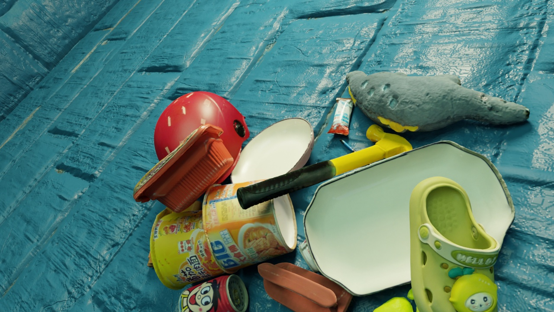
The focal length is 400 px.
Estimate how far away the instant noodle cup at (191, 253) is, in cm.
68.8
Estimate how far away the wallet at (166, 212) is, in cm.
81.3
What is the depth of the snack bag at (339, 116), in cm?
77.8
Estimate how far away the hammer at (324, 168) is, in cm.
61.1
